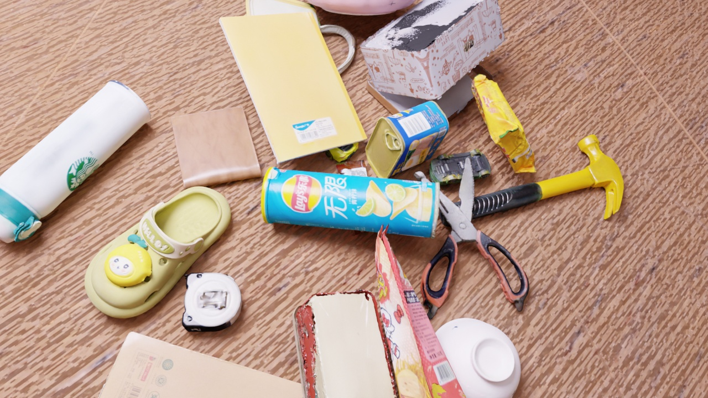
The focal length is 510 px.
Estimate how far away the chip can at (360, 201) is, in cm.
62.5
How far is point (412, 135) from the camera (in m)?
0.66
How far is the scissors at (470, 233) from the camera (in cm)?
66.2
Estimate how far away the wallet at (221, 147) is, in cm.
68.1
